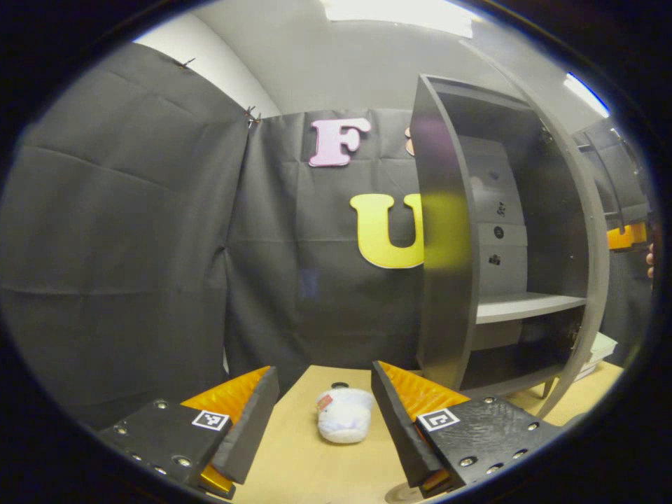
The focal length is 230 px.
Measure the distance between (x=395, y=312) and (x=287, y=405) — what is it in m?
0.554

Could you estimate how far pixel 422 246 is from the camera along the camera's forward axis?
32.93 inches

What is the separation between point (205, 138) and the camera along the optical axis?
0.787 m

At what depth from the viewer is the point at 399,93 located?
190.2 cm

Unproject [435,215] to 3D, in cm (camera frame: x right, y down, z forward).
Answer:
(26.9, -11.0, 55.5)

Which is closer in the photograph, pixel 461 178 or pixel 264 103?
pixel 461 178

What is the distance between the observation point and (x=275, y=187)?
0.975 meters

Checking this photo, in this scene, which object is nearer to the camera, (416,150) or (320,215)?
(416,150)

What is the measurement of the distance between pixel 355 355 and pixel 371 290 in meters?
0.321

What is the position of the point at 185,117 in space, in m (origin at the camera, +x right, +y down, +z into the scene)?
(-0.640, -0.670, 0.633)

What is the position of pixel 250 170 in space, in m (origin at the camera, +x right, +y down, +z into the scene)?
(-0.430, -0.474, 1.008)

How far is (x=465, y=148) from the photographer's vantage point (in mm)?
680

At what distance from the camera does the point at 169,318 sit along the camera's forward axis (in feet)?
1.969

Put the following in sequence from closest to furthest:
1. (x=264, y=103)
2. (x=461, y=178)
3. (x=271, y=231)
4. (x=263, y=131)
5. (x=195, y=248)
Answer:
1. (x=461, y=178)
2. (x=195, y=248)
3. (x=271, y=231)
4. (x=263, y=131)
5. (x=264, y=103)

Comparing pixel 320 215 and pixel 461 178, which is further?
pixel 320 215

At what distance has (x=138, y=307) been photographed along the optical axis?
0.486 metres

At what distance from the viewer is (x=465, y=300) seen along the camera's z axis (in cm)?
34.6

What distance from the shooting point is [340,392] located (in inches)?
17.57

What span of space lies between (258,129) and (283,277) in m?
0.973

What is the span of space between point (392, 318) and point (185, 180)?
104.2cm

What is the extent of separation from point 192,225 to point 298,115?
3.090 ft

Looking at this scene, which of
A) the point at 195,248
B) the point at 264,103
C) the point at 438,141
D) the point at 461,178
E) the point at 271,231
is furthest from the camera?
the point at 264,103

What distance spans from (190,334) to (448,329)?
864 mm
